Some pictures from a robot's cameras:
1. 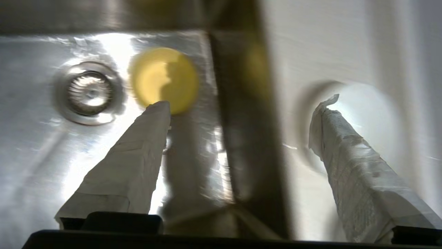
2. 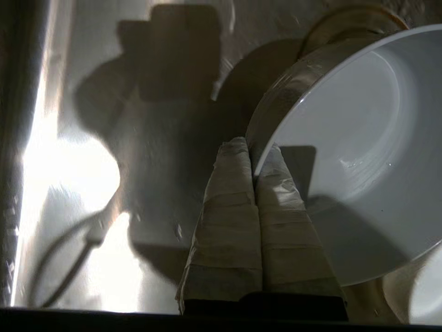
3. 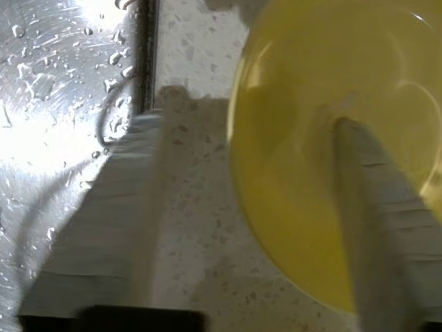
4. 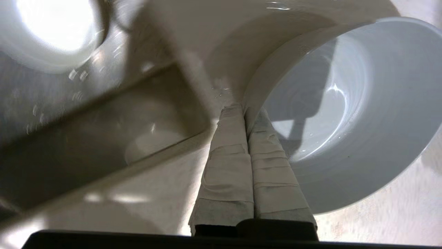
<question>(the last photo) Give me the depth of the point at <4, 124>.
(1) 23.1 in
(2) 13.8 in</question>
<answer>2</answer>
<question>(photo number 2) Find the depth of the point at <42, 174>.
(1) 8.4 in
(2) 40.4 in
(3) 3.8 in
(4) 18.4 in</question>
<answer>1</answer>
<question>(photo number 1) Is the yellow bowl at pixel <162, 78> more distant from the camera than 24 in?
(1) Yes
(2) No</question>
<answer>2</answer>
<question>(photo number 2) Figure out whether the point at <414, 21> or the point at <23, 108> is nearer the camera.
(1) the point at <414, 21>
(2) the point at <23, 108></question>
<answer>2</answer>
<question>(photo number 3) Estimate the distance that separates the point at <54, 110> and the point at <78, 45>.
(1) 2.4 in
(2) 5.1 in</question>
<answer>1</answer>
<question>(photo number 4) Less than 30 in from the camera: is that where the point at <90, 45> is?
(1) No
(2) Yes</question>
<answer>2</answer>
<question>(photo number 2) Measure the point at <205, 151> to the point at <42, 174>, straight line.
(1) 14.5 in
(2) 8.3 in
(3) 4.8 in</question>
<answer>3</answer>
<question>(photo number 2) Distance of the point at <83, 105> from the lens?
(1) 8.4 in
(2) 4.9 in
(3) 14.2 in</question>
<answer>1</answer>
